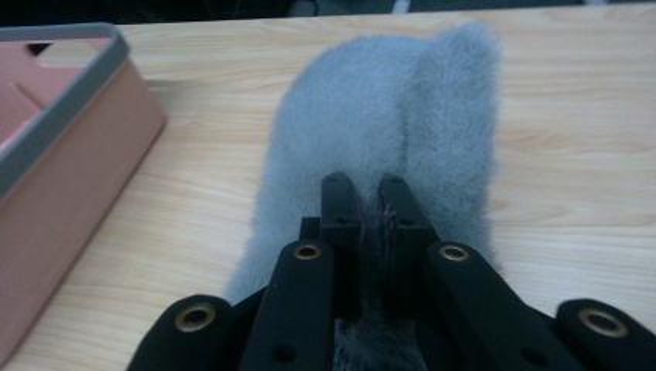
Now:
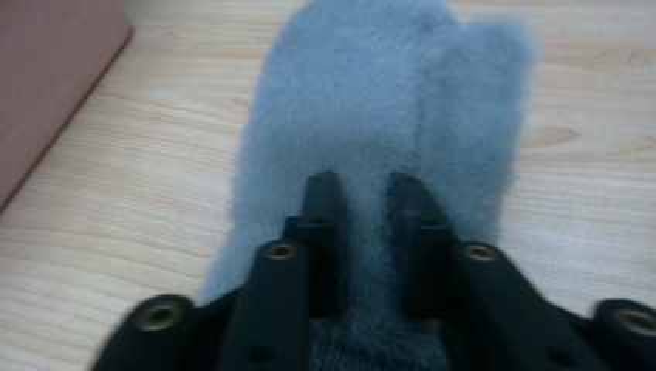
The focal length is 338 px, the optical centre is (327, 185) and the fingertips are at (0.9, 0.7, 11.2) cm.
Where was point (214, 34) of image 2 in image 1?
[229, 123]
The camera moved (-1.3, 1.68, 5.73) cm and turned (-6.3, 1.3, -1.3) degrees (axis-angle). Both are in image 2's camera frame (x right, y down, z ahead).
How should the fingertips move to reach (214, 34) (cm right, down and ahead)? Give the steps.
Match in image 1: (229, 123)
Lens distortion: small
With the camera's turn undone = (229, 123) rotated by (6.3, -1.3, 1.3) degrees = (220, 81)
Shift in y = 81 - 34 = 47 px
Pixels from centre = 81 - 185 = -104 px
Depth = (focal length * move down - pixels from centre * move ahead) / shift = (338 * 1.68 - (-104) * 5.73) / 47 = (567.84 - (-595.92)) / 47 = 1163.76 / 47 = 24.8 cm
Right of the camera = (x - centre x) * depth / focal length = (214 - 327) * 24.8 / 338 = -8.3 cm
Down from the camera = (y - centre y) * depth / focal length = (34 - 185) * 24.8 / 338 = -11.1 cm
From the fingertips = (right, down, depth) - fingertips = (-8.3, -11.1, 24.8) - (0.9, 0.7, 11.2) = (-9.2, -11.8, 13.6) cm
If I closed now, would that point be between the fingertips? no
